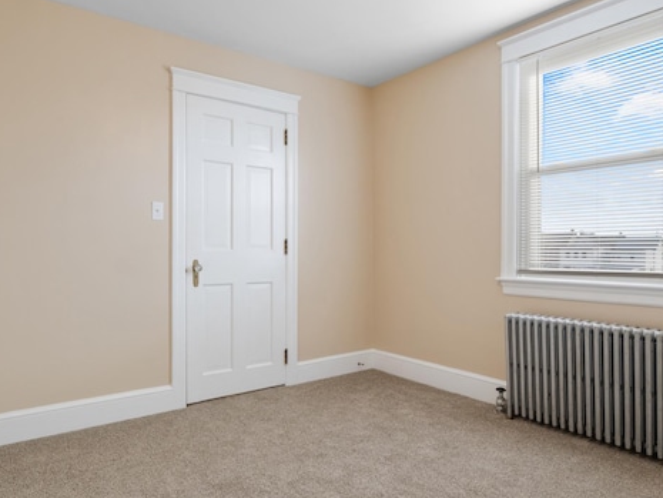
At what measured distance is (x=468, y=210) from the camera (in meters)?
3.65

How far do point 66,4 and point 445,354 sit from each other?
141 inches

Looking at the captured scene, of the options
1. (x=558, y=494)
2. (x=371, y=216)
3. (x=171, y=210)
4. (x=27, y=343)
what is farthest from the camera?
(x=371, y=216)

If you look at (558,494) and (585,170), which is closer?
(558,494)

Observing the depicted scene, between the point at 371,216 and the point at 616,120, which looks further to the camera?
the point at 371,216

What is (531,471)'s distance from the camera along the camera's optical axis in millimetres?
2403

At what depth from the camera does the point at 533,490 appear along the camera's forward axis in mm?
2214

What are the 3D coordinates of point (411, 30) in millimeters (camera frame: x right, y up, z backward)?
(546, 1505, -3333)

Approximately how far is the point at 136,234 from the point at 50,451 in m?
1.38

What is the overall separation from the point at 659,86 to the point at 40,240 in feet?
11.9

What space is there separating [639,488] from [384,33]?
9.98ft

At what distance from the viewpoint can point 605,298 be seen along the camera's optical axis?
9.40ft

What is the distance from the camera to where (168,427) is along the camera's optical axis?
2.94m

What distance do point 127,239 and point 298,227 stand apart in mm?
1417

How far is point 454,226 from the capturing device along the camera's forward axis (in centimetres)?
376

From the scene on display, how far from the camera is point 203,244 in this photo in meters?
3.47

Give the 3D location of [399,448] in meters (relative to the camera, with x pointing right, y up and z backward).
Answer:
(0.38, -1.12, -2.66)

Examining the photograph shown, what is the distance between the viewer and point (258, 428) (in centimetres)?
294

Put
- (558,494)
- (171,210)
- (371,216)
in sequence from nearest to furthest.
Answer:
(558,494)
(171,210)
(371,216)

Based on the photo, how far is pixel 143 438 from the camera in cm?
274

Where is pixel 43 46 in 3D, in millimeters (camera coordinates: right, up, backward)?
(-1747, 1225, -2825)

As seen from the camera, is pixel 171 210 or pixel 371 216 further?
pixel 371 216

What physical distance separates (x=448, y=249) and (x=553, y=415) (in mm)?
1408
